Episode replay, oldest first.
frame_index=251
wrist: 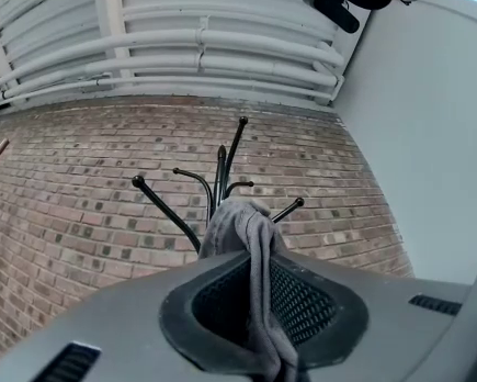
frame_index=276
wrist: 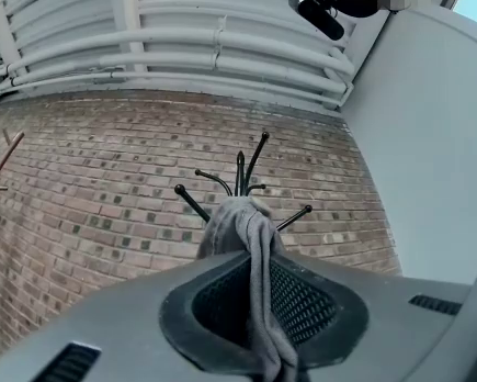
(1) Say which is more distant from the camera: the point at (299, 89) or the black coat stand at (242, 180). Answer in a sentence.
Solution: The point at (299, 89) is further.
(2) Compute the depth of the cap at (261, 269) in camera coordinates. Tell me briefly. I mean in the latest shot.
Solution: Around 98 mm.
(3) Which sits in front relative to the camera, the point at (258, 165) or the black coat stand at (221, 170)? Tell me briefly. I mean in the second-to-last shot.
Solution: The black coat stand at (221, 170), it seems.
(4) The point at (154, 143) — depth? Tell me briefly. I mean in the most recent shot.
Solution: Around 870 mm.
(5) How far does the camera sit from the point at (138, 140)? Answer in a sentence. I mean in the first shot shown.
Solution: The camera is 843 mm from the point at (138, 140).
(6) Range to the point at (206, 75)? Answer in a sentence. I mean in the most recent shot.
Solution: Its depth is about 1031 mm.
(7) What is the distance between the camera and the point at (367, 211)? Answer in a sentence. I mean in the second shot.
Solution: I'd estimate 820 mm.
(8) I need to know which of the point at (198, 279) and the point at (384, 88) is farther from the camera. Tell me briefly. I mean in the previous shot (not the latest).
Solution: the point at (384, 88)
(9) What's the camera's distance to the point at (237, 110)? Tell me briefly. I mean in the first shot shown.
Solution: Close to 1071 mm.
